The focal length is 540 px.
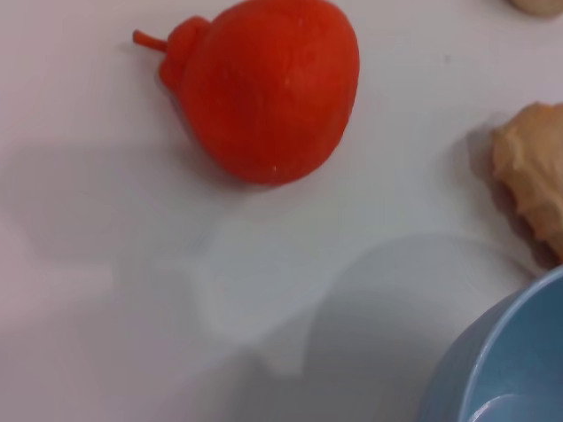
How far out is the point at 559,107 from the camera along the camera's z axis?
0.901 feet

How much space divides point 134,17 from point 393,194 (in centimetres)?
15.6

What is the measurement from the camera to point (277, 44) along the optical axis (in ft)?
0.679

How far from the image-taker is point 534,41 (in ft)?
1.082

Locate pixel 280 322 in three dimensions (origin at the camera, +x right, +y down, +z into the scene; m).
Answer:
(0.000, 0.049, 0.236)

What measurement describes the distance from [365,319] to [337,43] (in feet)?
0.397

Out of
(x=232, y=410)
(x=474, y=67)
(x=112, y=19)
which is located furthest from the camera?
(x=474, y=67)

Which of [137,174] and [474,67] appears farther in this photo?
[474,67]

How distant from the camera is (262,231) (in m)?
0.248

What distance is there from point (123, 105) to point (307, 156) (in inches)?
3.60

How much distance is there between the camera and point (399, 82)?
295 mm

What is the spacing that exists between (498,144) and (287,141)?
0.120m

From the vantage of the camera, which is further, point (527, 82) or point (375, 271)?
point (527, 82)

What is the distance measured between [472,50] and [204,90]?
0.174m

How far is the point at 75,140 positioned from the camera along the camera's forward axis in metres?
0.241

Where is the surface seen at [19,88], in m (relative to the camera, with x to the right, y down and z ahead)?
(-0.117, -0.055, 0.242)

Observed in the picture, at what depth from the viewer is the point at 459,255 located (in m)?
0.269

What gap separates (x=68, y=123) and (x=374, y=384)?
178 millimetres

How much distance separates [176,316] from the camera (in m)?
0.226

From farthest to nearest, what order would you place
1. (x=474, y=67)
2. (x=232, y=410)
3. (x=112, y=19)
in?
1. (x=474, y=67)
2. (x=112, y=19)
3. (x=232, y=410)

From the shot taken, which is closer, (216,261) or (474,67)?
(216,261)

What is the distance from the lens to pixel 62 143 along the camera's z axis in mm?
239

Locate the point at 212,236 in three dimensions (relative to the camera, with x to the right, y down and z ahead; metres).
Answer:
(-0.031, 0.011, 0.241)
